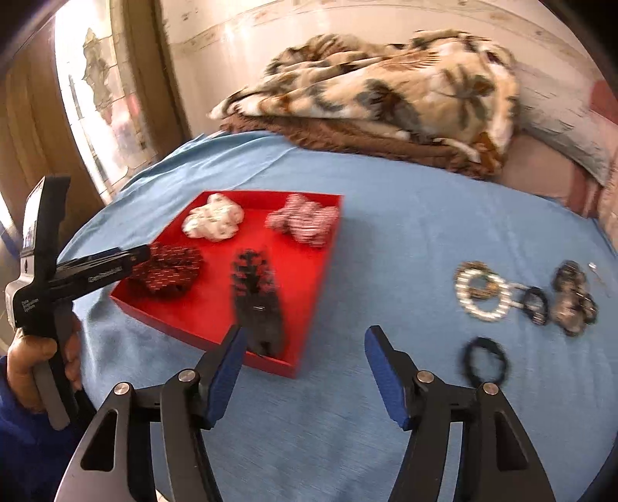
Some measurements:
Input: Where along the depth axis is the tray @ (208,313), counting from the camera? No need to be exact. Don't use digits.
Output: Twenty-three centimetres
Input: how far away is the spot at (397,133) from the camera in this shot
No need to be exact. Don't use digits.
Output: Forty-four centimetres
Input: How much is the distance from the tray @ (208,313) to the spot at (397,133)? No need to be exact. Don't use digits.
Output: Fifty centimetres
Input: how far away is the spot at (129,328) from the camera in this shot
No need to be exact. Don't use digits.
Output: Twenty-two centimetres
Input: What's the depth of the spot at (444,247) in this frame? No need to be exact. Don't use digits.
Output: Twenty-seven centimetres
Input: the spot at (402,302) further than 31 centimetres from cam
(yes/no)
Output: No
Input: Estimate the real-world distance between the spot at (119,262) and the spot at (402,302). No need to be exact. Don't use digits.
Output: Twenty-seven centimetres
